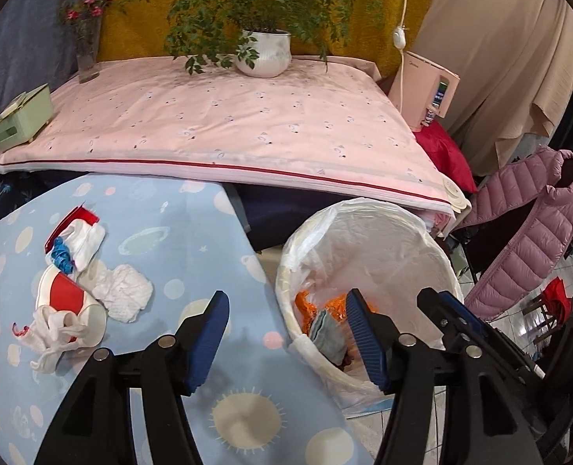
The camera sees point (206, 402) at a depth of 0.174 meters.
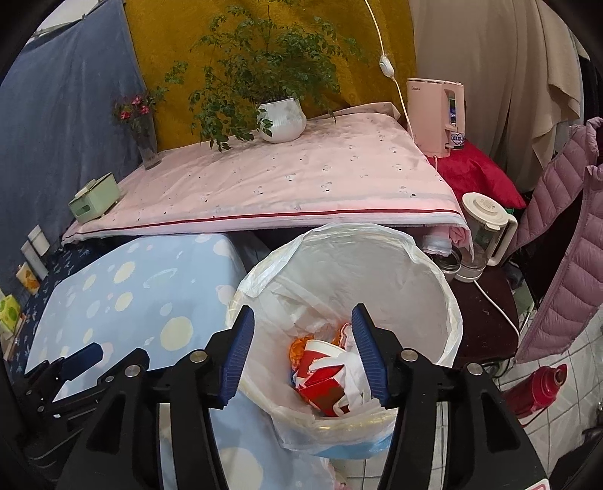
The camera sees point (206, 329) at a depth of 0.251 meters.
